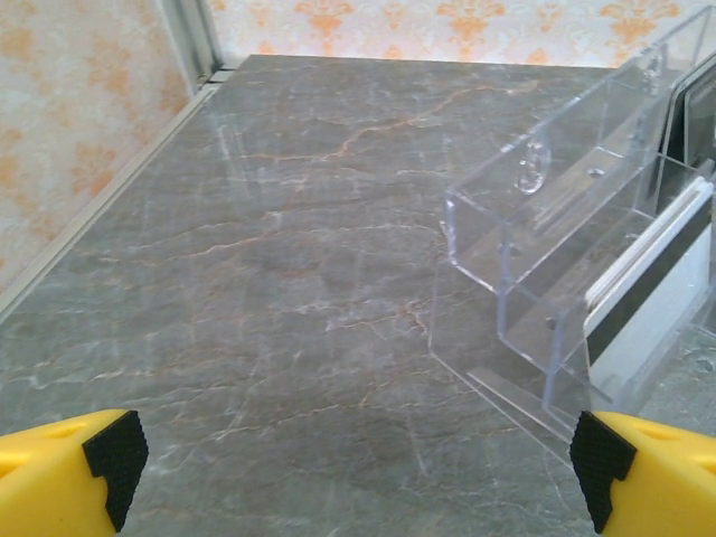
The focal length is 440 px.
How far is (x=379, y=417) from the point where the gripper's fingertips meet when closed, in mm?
103

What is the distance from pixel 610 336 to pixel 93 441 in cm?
14.4

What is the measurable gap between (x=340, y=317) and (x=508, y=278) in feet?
0.30

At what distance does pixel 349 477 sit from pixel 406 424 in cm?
3.2

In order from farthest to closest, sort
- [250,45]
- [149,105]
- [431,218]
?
[250,45] > [149,105] > [431,218]

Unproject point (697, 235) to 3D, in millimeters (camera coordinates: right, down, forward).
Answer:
(129, -13, 163)

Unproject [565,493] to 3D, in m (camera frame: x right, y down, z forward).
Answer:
(0.081, 0.085, 0.166)

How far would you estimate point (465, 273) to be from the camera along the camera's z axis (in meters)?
0.24

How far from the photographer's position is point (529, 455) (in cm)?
17.6

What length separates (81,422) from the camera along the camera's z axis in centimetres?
8.4

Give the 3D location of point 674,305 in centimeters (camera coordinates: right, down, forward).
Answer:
(12.2, 1.4, 16.6)

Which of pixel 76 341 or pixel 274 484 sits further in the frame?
pixel 76 341

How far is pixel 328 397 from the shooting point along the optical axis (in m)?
0.20

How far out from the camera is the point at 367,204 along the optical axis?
0.29 meters

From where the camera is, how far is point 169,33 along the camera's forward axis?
1.471 ft

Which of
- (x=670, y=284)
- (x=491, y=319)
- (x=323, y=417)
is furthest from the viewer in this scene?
(x=491, y=319)

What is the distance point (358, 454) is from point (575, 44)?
0.41m

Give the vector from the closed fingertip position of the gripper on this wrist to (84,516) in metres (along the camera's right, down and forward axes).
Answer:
(-0.048, 0.008, -0.018)

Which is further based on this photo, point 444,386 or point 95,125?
point 95,125

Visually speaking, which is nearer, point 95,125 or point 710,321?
point 710,321

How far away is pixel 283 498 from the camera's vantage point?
17.3cm

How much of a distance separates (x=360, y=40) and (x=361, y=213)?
10.26 inches

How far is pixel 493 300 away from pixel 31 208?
1.116 feet

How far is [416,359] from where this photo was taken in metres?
0.21

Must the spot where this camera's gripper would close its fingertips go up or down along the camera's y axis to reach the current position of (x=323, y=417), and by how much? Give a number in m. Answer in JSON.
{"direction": "down", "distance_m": 0.031}

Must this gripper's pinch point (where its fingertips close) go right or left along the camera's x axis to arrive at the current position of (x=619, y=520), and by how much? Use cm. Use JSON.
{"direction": "right", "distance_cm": 4.7}

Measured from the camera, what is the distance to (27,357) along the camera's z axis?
8.95 inches
